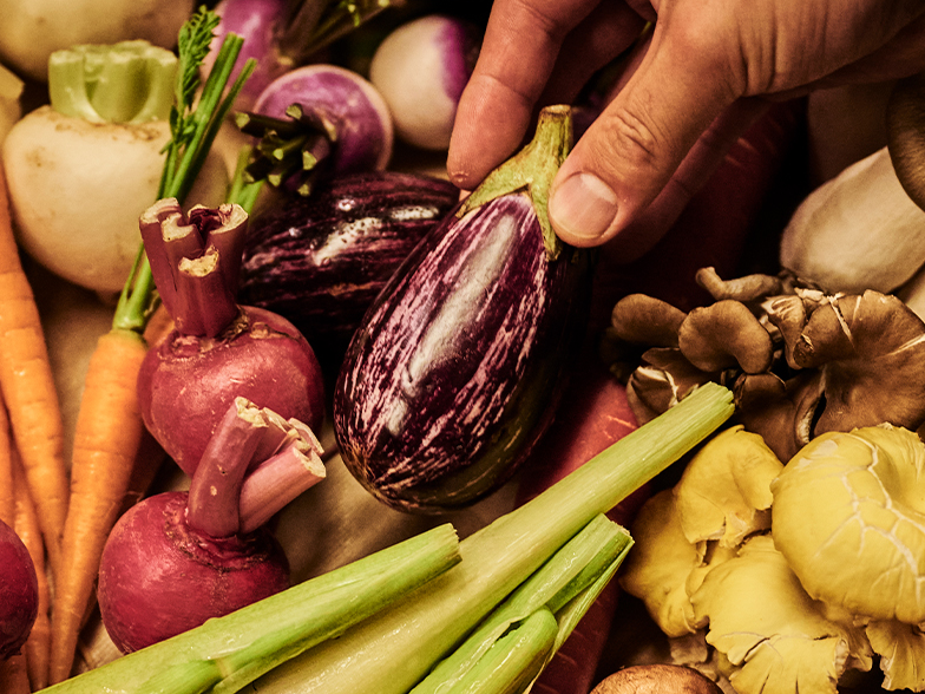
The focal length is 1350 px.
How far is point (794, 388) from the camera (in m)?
0.396
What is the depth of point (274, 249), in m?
0.420
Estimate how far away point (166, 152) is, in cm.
42.2
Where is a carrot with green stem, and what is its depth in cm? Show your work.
Location: (126, 352)
Endpoints: (45, 682), (217, 17)
Size in pixels = √((217 - 45)² + (682 - 17)²) = 687 px
Actual size ≈ 21.2 cm
Depth = focal length · actual size / size in pixels = 1350 · 21.2 / 687 = 41.7 cm
